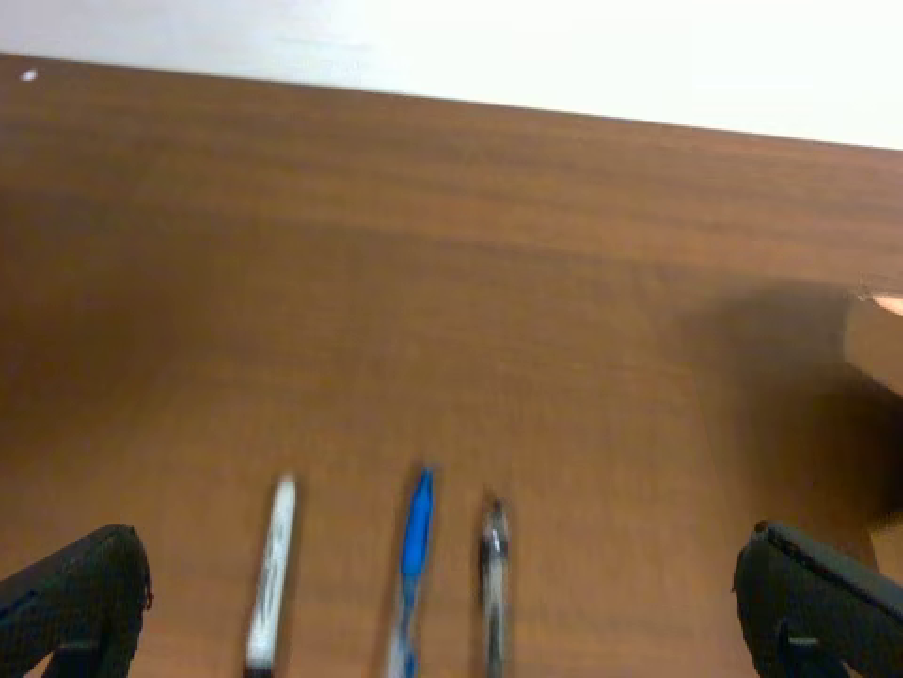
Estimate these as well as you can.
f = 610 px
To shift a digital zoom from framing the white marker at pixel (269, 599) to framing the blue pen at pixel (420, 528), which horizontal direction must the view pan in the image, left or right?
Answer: Right.
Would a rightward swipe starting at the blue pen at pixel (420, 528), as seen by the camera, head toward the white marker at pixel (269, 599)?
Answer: No.
